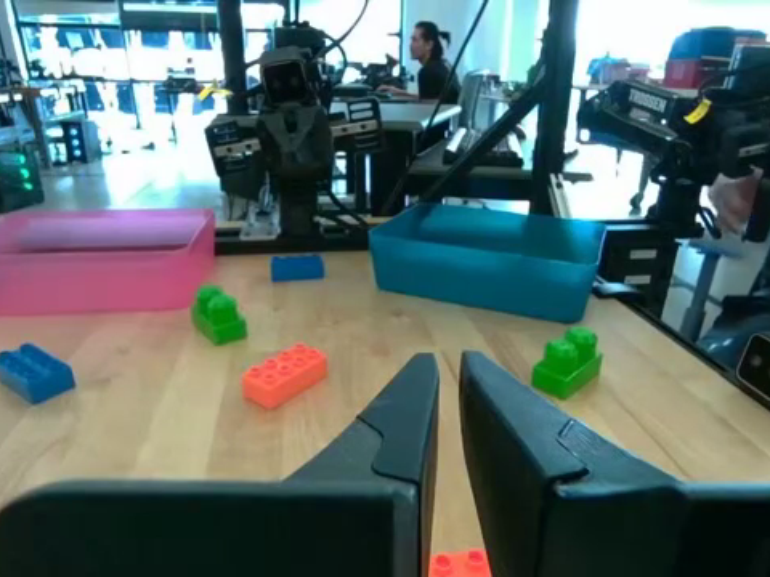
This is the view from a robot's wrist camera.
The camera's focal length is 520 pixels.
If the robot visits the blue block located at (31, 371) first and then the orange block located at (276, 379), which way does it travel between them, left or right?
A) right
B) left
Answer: A)
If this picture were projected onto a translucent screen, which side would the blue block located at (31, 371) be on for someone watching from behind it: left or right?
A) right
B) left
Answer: A)
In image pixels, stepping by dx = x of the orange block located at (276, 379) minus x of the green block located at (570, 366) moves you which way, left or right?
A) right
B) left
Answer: B)
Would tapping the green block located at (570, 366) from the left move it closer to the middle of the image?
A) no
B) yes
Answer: A)
